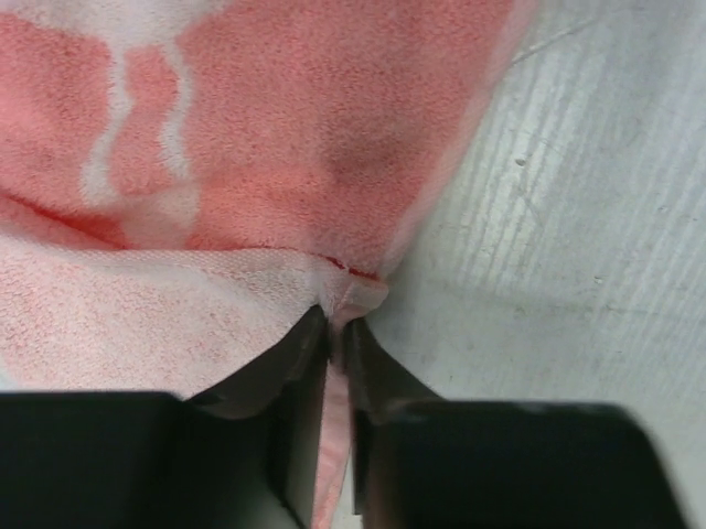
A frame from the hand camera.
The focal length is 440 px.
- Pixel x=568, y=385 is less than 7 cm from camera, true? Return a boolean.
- False
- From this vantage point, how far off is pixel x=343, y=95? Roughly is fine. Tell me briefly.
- It's roughly 12 cm from the lens.
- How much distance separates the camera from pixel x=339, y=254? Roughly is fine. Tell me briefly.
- Depth: 14 cm.
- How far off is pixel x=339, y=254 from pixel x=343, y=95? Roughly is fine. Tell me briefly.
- Roughly 5 cm.
